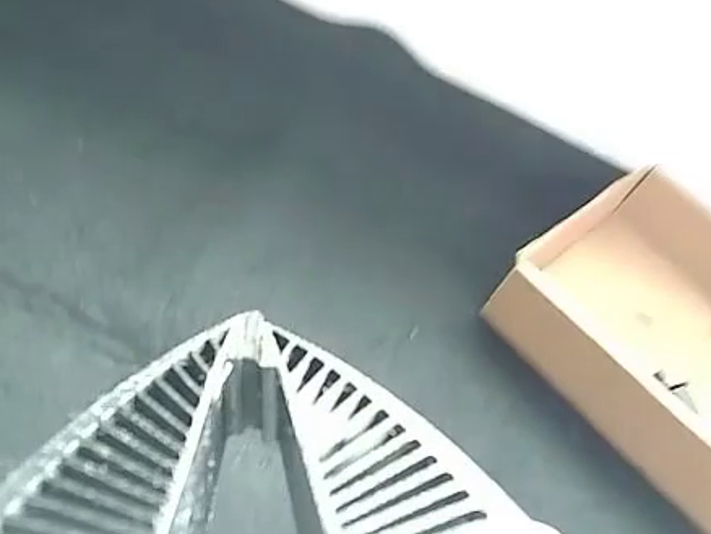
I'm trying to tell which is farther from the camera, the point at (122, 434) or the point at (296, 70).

the point at (296, 70)

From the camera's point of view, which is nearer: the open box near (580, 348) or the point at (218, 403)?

the point at (218, 403)

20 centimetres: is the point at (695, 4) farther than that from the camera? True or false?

true

